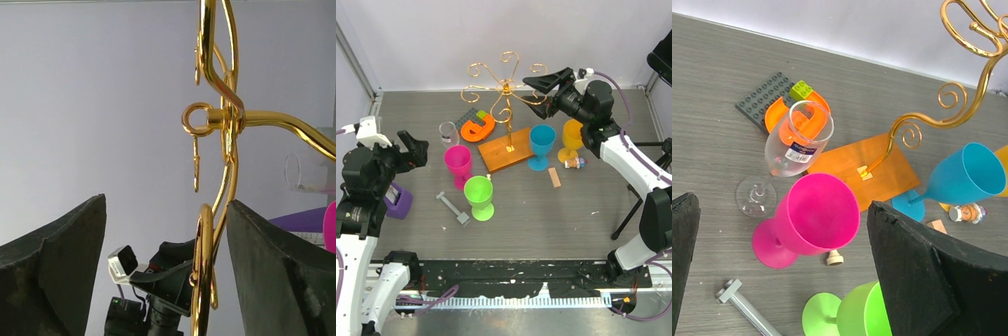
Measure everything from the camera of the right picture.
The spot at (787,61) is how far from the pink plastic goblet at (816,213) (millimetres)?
367 millimetres
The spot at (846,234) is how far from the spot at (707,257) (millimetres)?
199 millimetres
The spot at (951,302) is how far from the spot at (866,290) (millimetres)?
244 millimetres
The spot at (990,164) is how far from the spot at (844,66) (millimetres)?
361 millimetres
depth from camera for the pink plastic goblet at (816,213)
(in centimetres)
38.7 centimetres
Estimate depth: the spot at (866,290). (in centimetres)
30.6 centimetres
